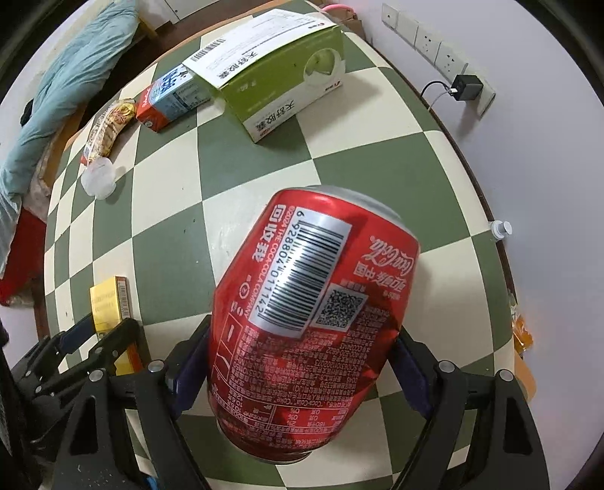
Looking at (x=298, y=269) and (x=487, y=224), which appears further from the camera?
(x=487, y=224)

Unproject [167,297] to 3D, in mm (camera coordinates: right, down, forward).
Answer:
(-93, 29, 141)

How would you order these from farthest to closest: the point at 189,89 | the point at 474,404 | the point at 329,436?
the point at 189,89 → the point at 329,436 → the point at 474,404

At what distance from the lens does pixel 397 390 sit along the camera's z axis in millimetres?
107

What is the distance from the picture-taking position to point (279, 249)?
0.073m

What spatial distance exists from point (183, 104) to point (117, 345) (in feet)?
0.643

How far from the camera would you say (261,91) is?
0.337ft

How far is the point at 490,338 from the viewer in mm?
99

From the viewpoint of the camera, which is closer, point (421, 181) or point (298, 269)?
point (298, 269)

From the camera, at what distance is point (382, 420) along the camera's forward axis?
0.347 ft

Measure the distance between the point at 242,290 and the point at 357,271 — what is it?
3.8cm

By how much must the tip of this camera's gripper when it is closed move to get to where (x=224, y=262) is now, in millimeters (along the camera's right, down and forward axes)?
(-47, -33, 6)

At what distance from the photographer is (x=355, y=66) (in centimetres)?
13.6

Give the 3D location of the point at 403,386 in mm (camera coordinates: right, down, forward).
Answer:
(42, 53, 77)

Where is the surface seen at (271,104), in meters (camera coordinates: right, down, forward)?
(-0.017, -0.089, 0.116)

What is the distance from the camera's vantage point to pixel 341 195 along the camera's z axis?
7.2cm

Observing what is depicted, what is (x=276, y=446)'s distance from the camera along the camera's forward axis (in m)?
0.068

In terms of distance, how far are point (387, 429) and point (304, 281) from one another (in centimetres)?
11.5

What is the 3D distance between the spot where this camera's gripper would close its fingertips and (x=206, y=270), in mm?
66

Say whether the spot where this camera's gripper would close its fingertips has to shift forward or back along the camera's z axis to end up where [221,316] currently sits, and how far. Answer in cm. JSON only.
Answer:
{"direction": "back", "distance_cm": 5.0}

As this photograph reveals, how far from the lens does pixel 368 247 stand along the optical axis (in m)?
0.072

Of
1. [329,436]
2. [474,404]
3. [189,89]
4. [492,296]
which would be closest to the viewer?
[474,404]

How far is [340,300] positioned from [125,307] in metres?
0.169

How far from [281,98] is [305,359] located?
0.136 m

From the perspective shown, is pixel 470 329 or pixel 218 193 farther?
pixel 218 193

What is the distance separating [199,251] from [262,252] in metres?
0.083

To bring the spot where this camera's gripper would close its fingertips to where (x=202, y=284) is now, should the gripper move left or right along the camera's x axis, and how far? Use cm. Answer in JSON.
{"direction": "left", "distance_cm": 6.3}
